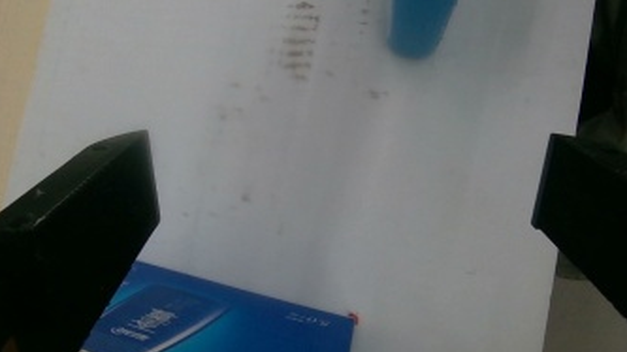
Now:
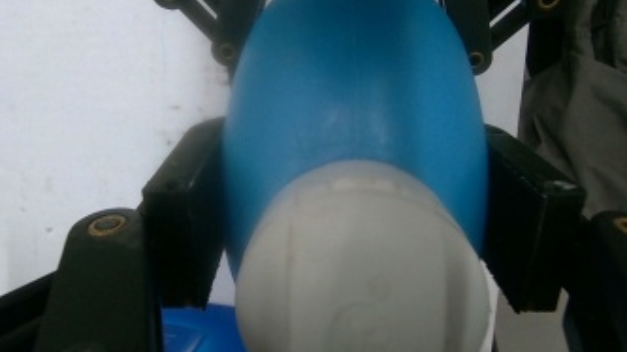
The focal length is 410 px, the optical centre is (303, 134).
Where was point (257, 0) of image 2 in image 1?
moved
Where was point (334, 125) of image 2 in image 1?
moved
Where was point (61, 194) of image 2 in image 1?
hidden
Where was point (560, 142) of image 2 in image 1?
hidden
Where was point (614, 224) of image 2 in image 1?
on the gripper
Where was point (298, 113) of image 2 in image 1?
out of view
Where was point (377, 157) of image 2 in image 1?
out of view
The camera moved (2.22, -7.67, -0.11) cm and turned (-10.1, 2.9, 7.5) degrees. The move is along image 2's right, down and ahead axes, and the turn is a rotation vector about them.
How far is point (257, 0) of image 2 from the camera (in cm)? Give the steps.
In image 1: it moved, so can't triangulate
Estimated depth ≈ 10.9 cm
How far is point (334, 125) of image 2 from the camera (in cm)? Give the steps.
In image 1: it moved, so can't triangulate
Estimated depth ≈ 6.2 cm
